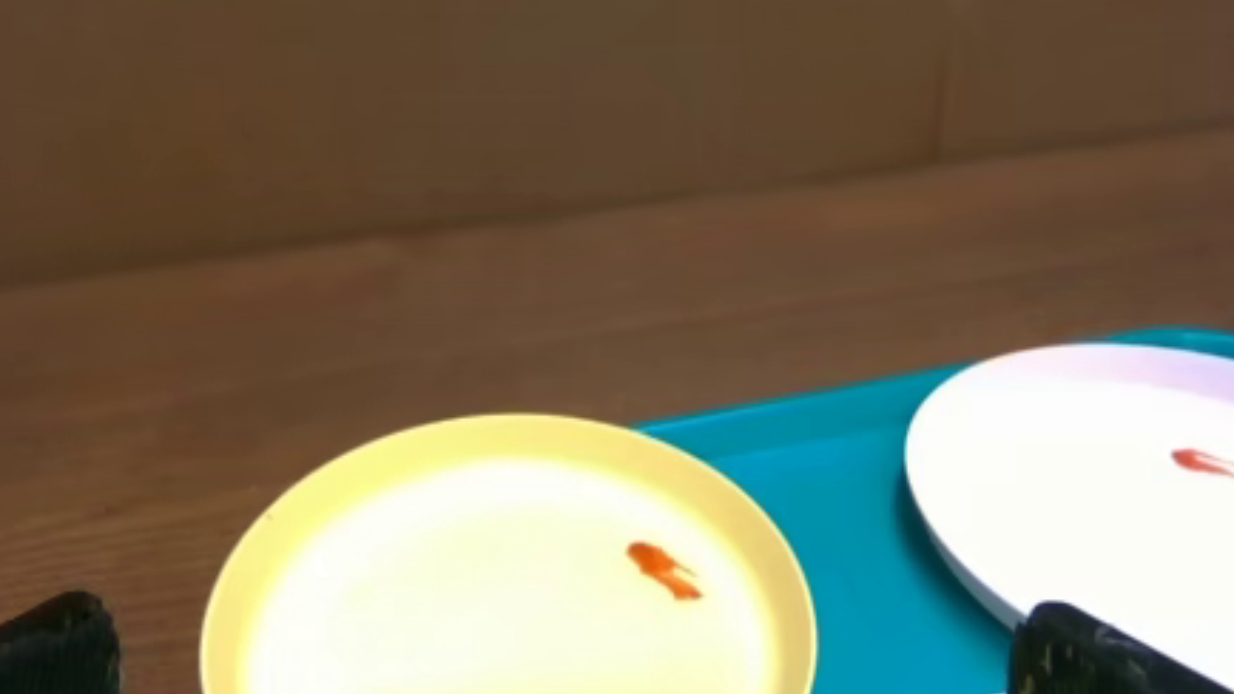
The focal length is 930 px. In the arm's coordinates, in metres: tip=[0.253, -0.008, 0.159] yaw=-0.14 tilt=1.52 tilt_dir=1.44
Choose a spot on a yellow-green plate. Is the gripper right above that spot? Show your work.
Yellow-green plate: at (507, 621)
Spot straight below the gripper: below the image
Gap right in the image ≈ -0.031 m
Gap up in the image ≈ 0.152 m
Image right, in the arm's axes = (cos(yaw), sin(yaw)) = (cos(-0.14), sin(-0.14)) = (0.990, -0.140)
Image up, in the arm's axes = (-sin(yaw), cos(yaw)) = (0.140, 0.990)
Move = gap right × image right + gap up × image up = -0.031 × (0.990, -0.140) + 0.152 × (0.140, 0.990) = (-0.009, 0.155) m
New position = tip + move = (0.253, -0.008) + (-0.009, 0.155) = (0.244, 0.147) m
Length of the move = √((-0.009)² + 0.155²) = 0.155 m
Lined up (within 0.02 m)? 0.155 ≥ 0.02, so no
